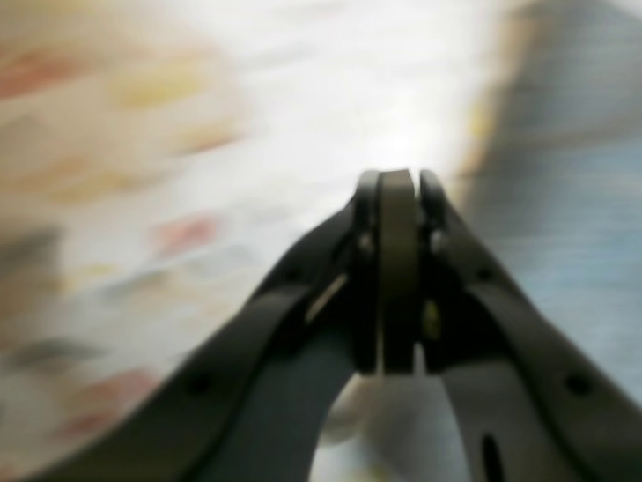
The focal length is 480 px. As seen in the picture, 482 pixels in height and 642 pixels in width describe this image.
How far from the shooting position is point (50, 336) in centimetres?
17.6

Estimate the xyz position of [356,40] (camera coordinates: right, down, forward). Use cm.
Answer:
(1.4, -7.6, 17.9)

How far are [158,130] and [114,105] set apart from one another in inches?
0.62

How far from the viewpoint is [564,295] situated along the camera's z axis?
0.627ft

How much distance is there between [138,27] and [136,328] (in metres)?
0.103

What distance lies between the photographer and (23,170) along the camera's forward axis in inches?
6.74

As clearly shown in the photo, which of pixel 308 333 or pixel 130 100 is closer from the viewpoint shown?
pixel 308 333

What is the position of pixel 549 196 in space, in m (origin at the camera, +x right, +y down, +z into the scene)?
(0.095, -0.019, 0.188)

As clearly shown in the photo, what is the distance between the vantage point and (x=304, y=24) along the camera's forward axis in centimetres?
17.8

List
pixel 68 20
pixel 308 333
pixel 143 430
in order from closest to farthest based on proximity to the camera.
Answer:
pixel 143 430 < pixel 308 333 < pixel 68 20

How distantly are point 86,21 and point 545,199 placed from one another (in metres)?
0.180

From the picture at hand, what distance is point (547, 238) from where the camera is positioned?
189 millimetres

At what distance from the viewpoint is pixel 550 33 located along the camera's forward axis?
0.608 ft

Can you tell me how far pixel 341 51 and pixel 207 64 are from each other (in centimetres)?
4.8

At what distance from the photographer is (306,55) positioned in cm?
17.8

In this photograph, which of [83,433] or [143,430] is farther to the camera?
[83,433]

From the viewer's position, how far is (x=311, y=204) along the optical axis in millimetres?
180

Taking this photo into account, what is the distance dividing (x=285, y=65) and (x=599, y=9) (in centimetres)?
13.6

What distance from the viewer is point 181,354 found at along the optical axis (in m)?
0.179

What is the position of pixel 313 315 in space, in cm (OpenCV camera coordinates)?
(-0.1, 1.3, 8.3)

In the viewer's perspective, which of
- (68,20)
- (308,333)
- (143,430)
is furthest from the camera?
(68,20)

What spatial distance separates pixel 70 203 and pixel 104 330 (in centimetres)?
4.5

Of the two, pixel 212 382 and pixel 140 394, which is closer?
pixel 212 382
